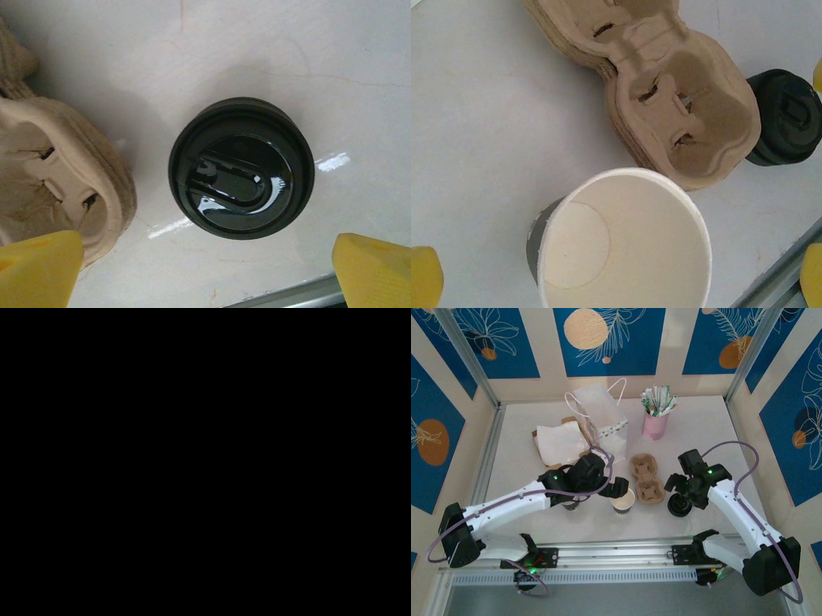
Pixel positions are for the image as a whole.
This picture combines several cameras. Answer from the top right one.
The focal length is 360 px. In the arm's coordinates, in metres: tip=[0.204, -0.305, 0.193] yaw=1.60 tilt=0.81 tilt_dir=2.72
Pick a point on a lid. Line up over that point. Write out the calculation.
Lid: at (787, 118)
Going straight down, the gripper lands at: (515, 241)
Offset right in the image ~ 0.220 m
Offset up in the image ~ 0.100 m
Image right, in the arm's axes = (cos(yaw), sin(yaw)) = (cos(1.60), sin(1.60)) = (-0.029, 1.000)
Image up, in the arm's axes = (-sin(yaw), cos(yaw)) = (-1.000, -0.029)
Move = offset right * image right + offset up * image up = 0.220 * (-0.029, 1.000) + 0.100 * (-1.000, -0.029) = (-0.106, 0.217) m
New position = tip + move = (0.204, -0.305) + (-0.106, 0.217) = (0.098, -0.088) m
Distance to move = sqrt((-0.106)**2 + 0.217**2) = 0.242 m
Lined up before moving (within 0.02 m)? 0.242 >= 0.02, so no
